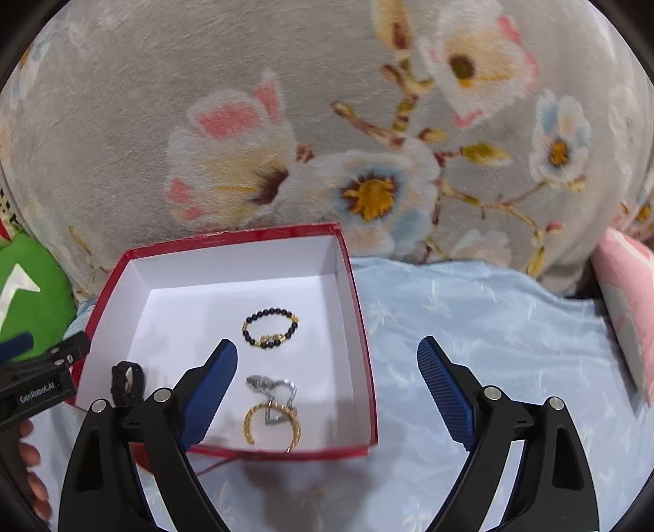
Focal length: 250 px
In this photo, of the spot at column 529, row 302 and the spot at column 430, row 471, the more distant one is the spot at column 529, row 302.
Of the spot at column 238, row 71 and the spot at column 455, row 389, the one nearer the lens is the spot at column 455, row 389.
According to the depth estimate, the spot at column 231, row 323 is 313 millimetres from the camera.
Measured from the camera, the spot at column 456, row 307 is 311 millimetres away.
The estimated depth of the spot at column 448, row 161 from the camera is 261 millimetres.
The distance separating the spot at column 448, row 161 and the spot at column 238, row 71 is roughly 255 millimetres.
